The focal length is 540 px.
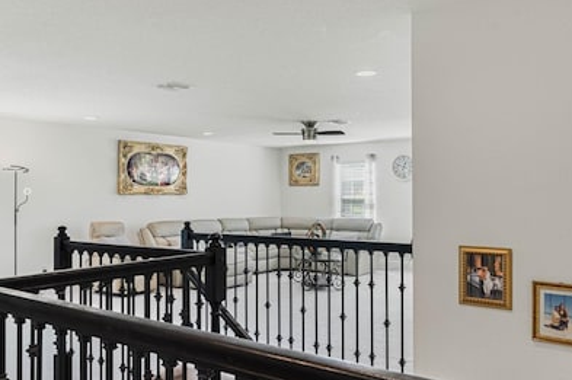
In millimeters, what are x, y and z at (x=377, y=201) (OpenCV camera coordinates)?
(1756, 223, 10515)

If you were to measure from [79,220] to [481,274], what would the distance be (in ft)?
21.3

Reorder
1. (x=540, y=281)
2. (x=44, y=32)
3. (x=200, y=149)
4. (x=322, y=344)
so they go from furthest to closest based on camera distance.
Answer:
(x=200, y=149), (x=322, y=344), (x=44, y=32), (x=540, y=281)

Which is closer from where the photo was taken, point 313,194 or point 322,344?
point 322,344

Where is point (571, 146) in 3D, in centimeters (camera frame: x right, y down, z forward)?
(137, -21, 267)

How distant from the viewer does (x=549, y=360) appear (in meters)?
2.68

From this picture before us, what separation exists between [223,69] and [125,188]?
15.3ft

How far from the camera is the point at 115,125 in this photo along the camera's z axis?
26.2ft

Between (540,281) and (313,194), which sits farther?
(313,194)

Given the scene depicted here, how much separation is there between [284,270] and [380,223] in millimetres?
2290

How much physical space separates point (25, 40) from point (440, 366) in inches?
130

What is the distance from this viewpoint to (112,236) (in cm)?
787

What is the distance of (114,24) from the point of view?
3241 mm

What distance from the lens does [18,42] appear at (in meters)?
3.59

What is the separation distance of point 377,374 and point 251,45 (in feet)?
10.4

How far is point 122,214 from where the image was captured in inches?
336

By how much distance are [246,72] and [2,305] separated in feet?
11.1

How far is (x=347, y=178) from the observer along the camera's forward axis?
1101cm

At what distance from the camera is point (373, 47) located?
388cm

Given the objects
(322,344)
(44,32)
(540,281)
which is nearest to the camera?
(540,281)

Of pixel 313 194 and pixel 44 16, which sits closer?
pixel 44 16

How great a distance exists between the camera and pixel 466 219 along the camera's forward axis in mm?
2950

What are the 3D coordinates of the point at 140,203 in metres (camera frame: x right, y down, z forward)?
(-2.43, 0.22, 8.84)
